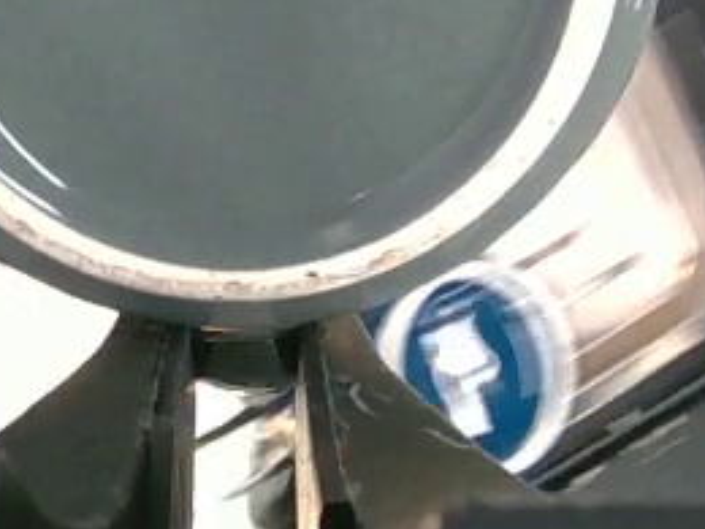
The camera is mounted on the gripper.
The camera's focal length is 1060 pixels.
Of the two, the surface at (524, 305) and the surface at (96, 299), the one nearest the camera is the surface at (96, 299).
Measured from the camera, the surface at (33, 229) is 100 mm away.
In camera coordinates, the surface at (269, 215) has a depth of 103 mm.
